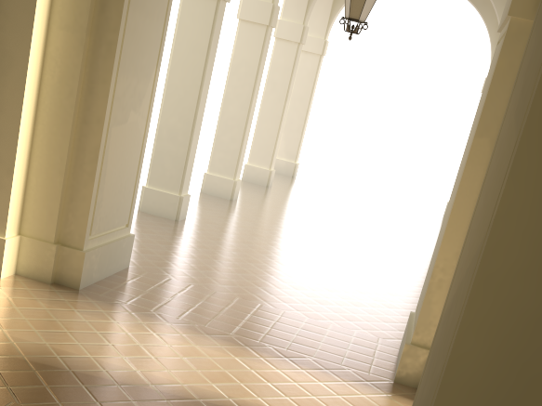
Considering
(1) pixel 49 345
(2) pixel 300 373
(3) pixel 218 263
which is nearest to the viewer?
(1) pixel 49 345

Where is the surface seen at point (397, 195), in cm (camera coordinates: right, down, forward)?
(414, -21, 2725)

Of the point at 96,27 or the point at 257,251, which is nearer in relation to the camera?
the point at 96,27

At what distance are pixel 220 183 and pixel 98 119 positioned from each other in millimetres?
9151

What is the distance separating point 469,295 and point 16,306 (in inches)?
212

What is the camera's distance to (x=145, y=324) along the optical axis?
8.12 metres

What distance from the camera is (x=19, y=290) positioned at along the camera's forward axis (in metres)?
8.26

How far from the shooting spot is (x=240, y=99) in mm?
17489

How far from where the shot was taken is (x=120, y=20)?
27.7 ft

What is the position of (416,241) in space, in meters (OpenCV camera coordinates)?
(3.23, 0.85, 18.24)

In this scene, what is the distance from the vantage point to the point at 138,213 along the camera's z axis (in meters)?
13.8

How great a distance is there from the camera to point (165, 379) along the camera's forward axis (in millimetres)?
6791

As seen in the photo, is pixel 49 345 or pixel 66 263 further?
pixel 66 263

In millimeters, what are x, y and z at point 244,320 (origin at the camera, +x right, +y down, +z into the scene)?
(-291, 1315, 9065)

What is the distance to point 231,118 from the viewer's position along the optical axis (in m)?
17.6

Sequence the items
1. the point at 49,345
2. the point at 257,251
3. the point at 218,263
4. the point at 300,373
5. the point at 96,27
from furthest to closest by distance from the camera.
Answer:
the point at 257,251
the point at 218,263
the point at 96,27
the point at 300,373
the point at 49,345

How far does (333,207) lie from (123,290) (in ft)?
38.7

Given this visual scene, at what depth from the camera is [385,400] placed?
755 centimetres

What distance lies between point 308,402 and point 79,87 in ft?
13.0

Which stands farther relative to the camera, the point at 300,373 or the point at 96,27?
the point at 96,27

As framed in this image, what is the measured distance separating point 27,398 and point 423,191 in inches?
1034

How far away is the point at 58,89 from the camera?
8.53 metres

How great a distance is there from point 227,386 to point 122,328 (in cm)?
145
